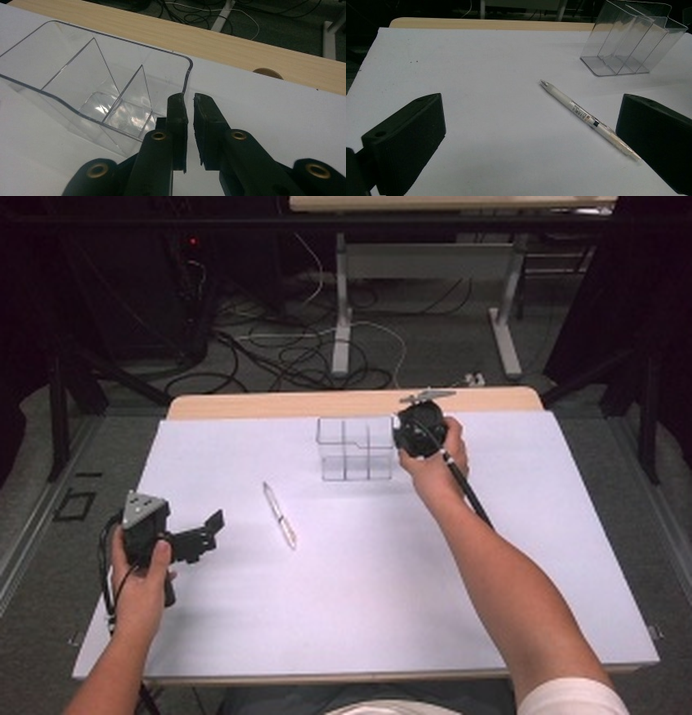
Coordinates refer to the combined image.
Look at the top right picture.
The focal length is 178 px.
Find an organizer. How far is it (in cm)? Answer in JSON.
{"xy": [627, 42], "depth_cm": 25.4}
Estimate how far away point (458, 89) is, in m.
0.228
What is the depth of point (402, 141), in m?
0.058
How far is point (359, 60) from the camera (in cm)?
102.9
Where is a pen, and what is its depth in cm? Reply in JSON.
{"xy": [586, 118], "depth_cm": 21.5}
